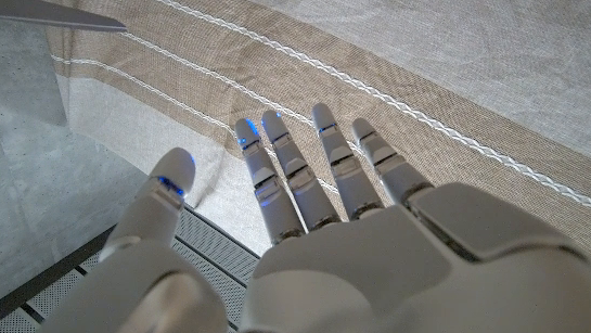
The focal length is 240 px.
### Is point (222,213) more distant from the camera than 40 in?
No

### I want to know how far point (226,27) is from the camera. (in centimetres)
Roughly 52.3 cm

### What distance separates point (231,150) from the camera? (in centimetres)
Roughly 62.4 cm

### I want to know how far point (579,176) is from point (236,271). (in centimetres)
Roughly 146.1 cm

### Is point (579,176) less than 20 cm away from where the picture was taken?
No

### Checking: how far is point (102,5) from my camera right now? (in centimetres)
Roughly 62.8 cm

